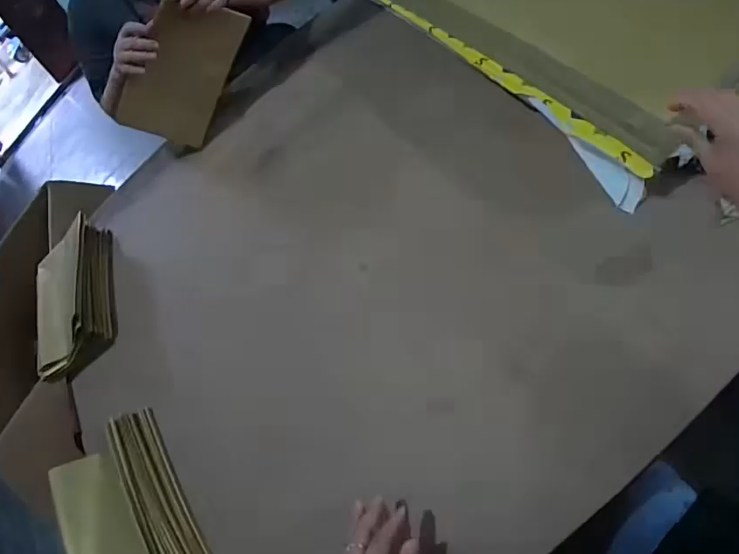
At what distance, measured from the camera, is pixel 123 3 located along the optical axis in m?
0.861

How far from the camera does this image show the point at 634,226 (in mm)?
536

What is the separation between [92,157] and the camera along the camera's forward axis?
90.61 inches

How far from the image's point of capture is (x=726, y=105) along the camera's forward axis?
0.353 metres

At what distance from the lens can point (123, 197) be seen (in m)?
0.988

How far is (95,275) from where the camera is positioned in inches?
35.40

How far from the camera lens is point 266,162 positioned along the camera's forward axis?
83.6 centimetres

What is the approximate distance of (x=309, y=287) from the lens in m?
0.749

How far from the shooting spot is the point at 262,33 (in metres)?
1.068
